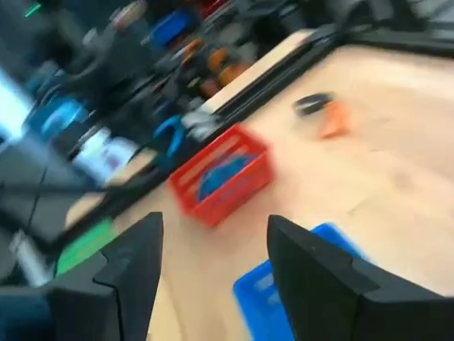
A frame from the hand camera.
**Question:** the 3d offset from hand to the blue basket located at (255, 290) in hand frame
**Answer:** Right 5.6 cm, down 16.0 cm, forward 14.9 cm

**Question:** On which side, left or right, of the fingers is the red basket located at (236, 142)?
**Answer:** Right

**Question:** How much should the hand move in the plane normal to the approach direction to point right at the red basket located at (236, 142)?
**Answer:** Right 7.0 cm, down 7.7 cm

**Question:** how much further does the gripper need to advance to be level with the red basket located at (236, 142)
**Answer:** 40.4 cm

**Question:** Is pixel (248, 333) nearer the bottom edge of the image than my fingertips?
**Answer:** Yes

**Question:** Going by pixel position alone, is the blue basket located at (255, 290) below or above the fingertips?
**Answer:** Below

